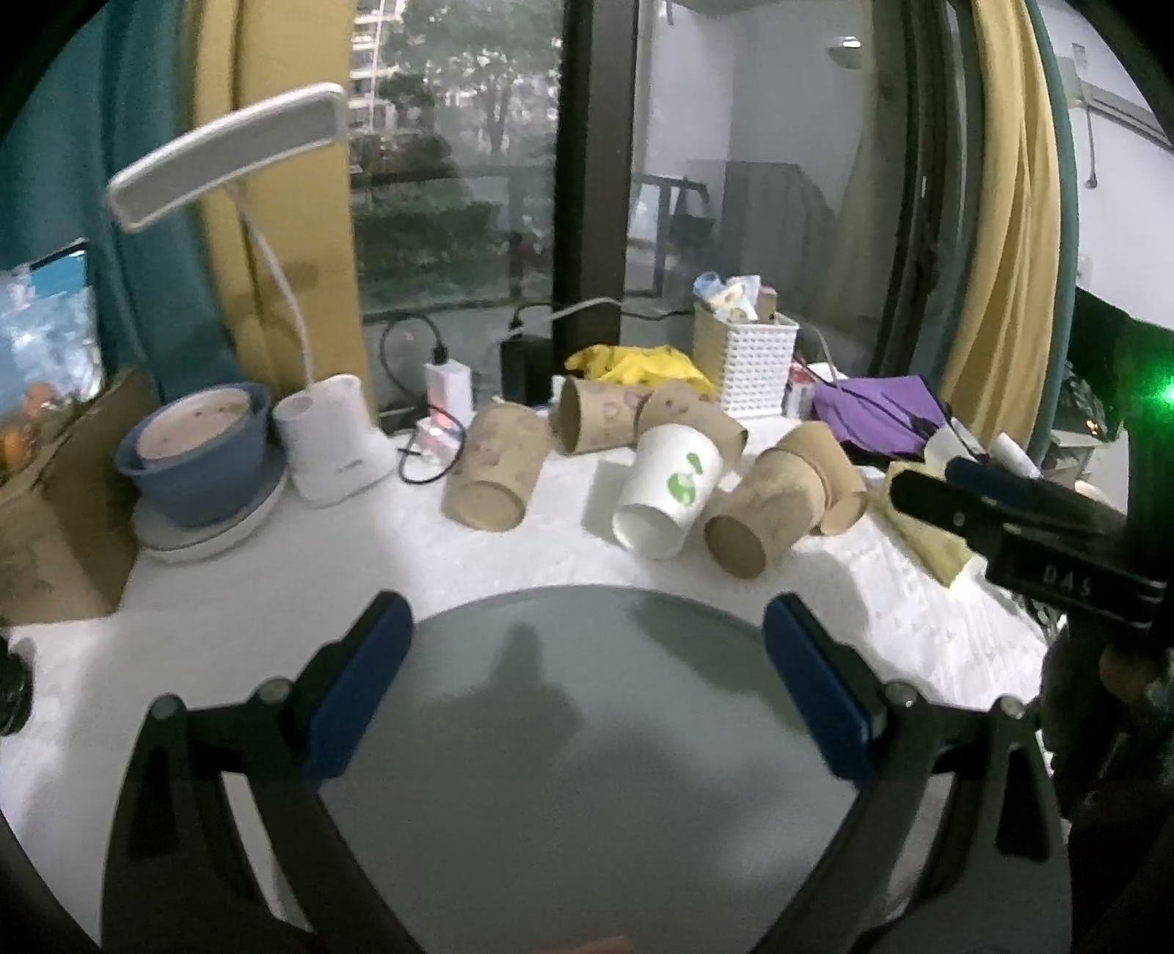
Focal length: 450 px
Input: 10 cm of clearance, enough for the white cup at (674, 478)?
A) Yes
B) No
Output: A
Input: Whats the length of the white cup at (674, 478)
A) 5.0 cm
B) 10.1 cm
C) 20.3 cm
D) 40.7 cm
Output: B
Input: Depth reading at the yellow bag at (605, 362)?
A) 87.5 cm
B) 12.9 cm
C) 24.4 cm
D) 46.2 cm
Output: D
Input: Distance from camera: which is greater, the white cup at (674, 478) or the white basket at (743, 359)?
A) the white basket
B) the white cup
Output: A
